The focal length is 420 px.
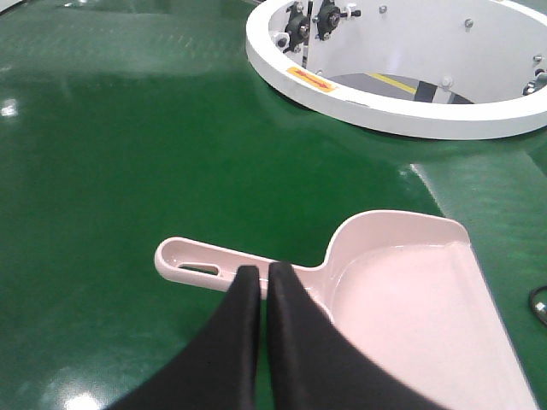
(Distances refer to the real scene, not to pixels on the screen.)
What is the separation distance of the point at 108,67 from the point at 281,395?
696 millimetres

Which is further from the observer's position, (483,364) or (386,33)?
(386,33)

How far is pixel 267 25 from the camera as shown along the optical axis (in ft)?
2.48

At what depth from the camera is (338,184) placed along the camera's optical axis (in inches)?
19.53

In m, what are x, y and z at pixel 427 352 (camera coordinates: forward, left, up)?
(0.341, -0.133, -0.134)

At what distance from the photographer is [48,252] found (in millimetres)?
403

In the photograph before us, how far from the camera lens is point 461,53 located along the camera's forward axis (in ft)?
3.25

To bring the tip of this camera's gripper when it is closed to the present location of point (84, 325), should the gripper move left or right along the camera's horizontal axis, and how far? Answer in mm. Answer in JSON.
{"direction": "left", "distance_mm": 146}

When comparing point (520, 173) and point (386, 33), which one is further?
point (386, 33)

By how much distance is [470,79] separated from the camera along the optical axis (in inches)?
38.32

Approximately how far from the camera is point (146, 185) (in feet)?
1.58

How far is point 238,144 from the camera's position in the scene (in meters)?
0.55

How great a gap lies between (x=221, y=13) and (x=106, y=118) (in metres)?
0.44

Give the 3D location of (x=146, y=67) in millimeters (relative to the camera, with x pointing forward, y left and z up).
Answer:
(697, 189, 195)

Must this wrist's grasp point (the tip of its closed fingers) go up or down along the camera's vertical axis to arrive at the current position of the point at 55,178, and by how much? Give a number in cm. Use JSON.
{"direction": "up", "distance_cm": 3.8}

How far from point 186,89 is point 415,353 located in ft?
1.58

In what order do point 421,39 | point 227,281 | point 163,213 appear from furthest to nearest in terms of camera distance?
point 421,39
point 163,213
point 227,281

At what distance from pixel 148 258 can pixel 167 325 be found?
76 mm

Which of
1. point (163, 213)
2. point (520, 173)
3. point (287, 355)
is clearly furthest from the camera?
point (520, 173)

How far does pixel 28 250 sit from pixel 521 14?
0.98 metres

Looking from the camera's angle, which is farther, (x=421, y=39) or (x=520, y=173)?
(x=421, y=39)

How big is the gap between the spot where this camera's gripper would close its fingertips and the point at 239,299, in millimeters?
27

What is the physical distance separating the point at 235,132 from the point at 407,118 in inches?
8.90

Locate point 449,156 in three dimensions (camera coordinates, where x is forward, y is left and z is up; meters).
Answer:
(0.543, -0.240, 0.037)

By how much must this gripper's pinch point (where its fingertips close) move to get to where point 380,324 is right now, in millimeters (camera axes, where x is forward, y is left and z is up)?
(237, -100, -87)

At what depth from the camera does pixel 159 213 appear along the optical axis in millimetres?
448

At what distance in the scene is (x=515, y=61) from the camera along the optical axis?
34.13 inches
